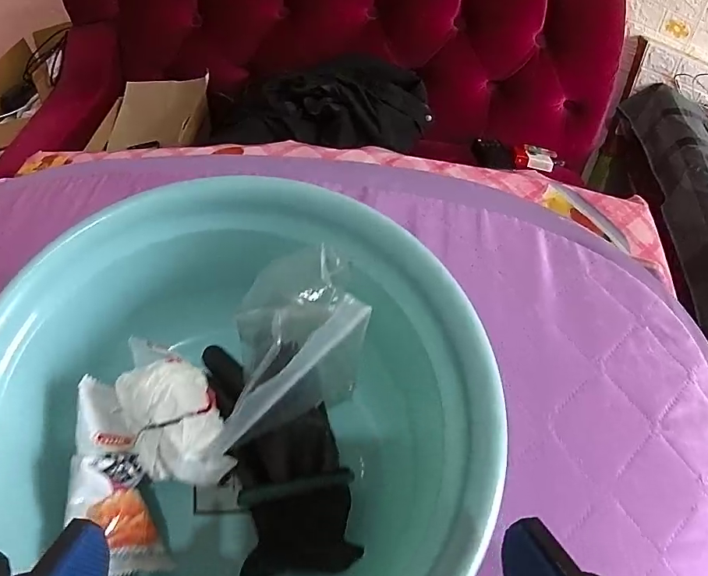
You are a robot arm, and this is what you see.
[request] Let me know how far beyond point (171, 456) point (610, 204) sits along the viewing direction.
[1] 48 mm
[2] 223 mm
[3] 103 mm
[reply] 2
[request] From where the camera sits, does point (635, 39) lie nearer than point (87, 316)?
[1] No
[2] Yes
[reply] 1
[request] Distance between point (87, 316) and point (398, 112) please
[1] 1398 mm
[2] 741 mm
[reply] 2
